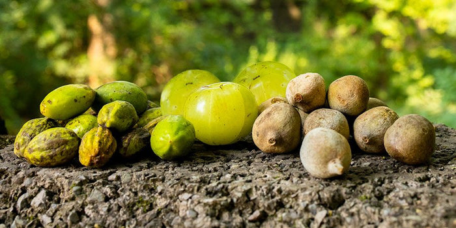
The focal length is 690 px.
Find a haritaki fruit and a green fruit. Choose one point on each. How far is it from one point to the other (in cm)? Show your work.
Haritaki fruit: pixel (52, 147), depth ~ 28.8 cm
Green fruit: pixel (221, 113), depth ~ 30.9 cm
Offset in the image plane ~ 7.2 cm
Depth offset = 30.9 - 28.8 = 2.1 cm
Straight-line distance = sqrt(offset in the image plane**2 + depth offset**2) = sqrt(7.2**2 + 2.1**2) = 7.5 cm
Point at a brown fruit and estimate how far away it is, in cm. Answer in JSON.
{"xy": [410, 139], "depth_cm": 27.6}
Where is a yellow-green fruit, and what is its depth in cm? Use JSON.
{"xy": [183, 89], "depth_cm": 34.1}
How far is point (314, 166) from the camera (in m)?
0.264
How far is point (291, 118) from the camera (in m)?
0.293
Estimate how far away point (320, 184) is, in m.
0.265
